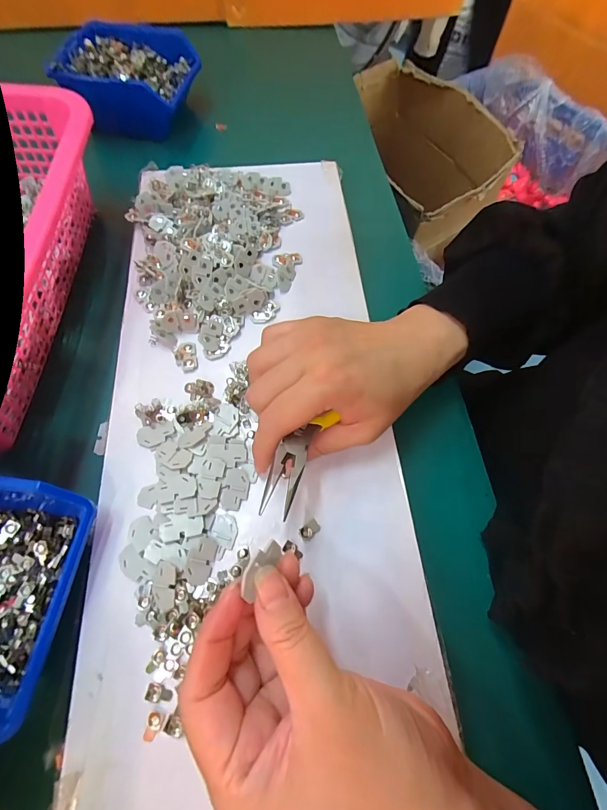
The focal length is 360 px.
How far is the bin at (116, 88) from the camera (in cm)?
42.2
